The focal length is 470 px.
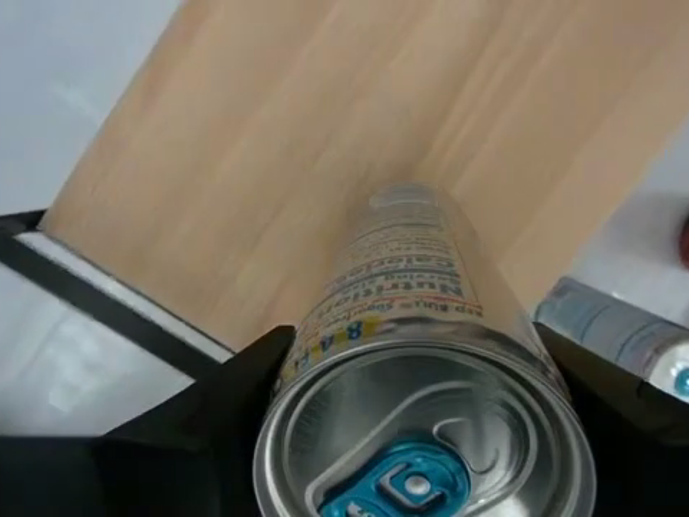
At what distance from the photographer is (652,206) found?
36.2 centimetres

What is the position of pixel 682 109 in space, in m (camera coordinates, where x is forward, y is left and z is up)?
(0.199, -0.148, 0.065)

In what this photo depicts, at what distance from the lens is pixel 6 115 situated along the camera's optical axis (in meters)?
0.307

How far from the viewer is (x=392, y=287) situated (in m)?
0.084

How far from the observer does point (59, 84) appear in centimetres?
30.6

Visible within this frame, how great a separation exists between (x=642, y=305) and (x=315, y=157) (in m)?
0.333

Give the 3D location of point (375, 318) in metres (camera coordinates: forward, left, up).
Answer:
(0.075, -0.005, -0.010)

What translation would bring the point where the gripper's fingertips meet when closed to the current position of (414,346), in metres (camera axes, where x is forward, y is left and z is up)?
(-0.040, 0.001, 0.007)

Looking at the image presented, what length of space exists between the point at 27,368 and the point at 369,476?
0.364m

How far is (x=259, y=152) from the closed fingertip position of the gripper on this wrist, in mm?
109

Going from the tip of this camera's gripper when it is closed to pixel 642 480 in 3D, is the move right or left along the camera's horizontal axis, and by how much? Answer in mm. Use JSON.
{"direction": "right", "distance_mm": 27}

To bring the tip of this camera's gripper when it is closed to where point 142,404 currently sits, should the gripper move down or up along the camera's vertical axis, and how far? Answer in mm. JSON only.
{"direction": "down", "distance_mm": 92}

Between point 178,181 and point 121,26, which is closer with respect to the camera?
point 178,181

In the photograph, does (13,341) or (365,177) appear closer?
(365,177)

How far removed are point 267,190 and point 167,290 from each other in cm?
5.9

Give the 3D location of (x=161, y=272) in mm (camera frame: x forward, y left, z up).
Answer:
(191, 75, -6)

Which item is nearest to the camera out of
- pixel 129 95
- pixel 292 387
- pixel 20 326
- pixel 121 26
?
pixel 292 387

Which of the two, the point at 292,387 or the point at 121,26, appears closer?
the point at 292,387

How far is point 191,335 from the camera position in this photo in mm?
185

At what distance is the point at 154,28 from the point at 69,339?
0.227 m

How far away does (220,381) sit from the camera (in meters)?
0.075

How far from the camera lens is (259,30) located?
17.7cm

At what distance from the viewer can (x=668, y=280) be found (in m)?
0.378

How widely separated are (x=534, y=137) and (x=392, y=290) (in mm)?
146

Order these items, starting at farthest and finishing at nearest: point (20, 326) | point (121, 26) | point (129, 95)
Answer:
point (20, 326) > point (121, 26) > point (129, 95)

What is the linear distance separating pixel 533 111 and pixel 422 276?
0.140 m

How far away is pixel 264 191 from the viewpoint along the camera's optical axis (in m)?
0.189
